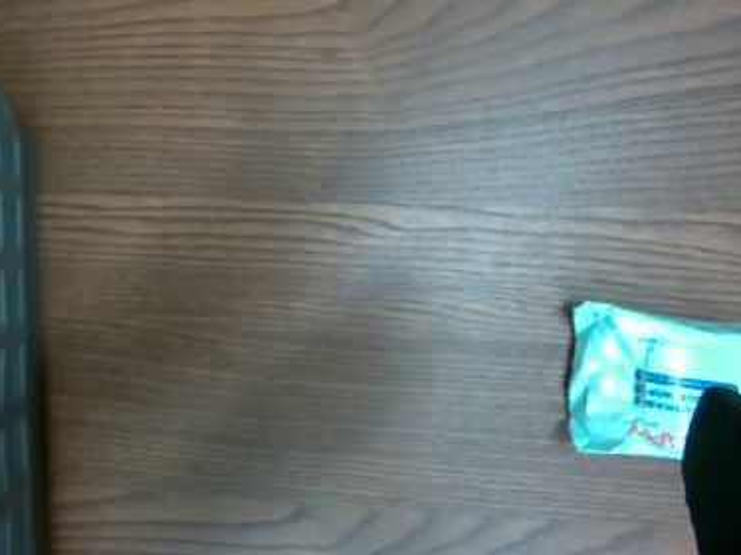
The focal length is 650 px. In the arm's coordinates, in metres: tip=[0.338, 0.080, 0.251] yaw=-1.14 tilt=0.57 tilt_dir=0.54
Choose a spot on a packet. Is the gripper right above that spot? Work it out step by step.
Packet: at (650, 357)
Spot straight below the gripper: (337, 315)
Gap right in the picture ≈ 0.155 m
Gap up in the picture ≈ -0.017 m
Picture right, in the arm's axes = (cos(yaw), sin(yaw)) = (cos(-1.14), sin(-1.14)) = (0.418, -0.909)
Picture up, in the arm's axes = (-sin(yaw), cos(yaw)) = (0.909, 0.418)
Move = gap right * picture right + gap up * picture up = 0.155 * (0.418, -0.909) + (-0.017) * (0.909, 0.418) = (0.049, -0.148) m
Goal = tip + move = (0.338, 0.080) + (0.049, -0.148) = (0.387, -0.068) m
Length of the move = sqrt(0.049^2 + (-0.148)^2) = 0.156 m
Lined up (within 0.02 m)? 0.156 >= 0.02, so no
